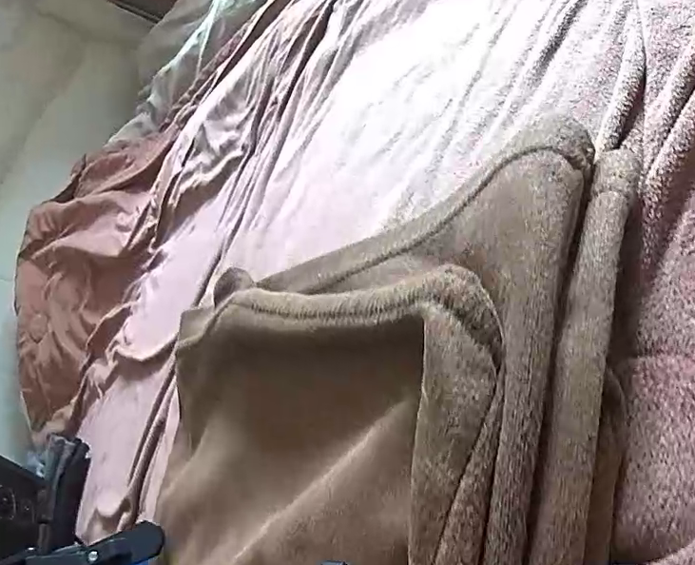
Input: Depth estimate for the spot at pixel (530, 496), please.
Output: roughly 10.9 cm
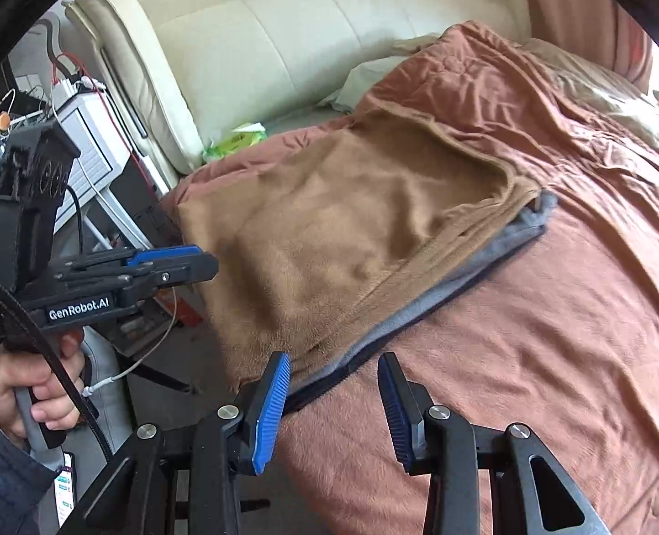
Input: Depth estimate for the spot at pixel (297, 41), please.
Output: roughly 50.6 cm
